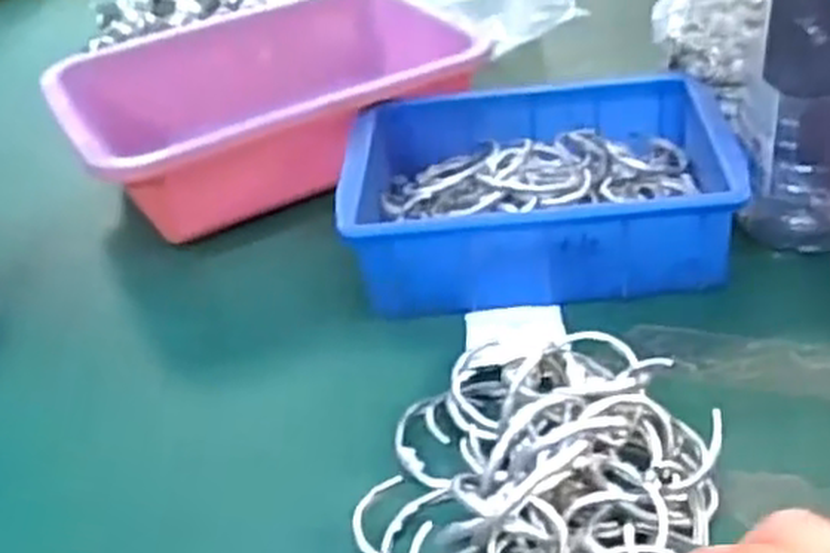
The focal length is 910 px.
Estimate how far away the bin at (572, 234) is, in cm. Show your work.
Edge pixels: (333, 216), (749, 177)
True size ≈ 27.9 cm
Apparent size = √((749 - 333)² + (216 - 177)²) = 418 px
Depth = focal length · true size / apparent size = 910 · 27.9 / 418 = 60.7 cm
